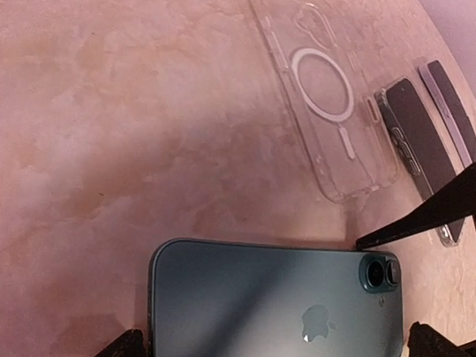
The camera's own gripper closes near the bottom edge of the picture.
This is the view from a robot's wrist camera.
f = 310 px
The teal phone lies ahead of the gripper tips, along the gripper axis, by 23 mm.
